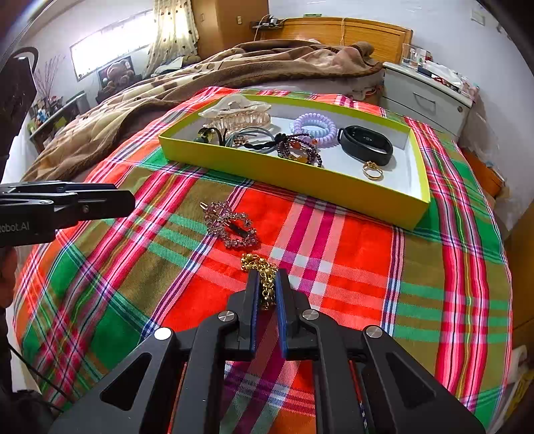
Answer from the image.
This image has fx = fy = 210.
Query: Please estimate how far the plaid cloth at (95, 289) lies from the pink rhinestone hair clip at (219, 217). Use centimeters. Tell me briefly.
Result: About 12.7 centimetres, straight-line.
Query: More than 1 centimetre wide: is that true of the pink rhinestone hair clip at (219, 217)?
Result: Yes
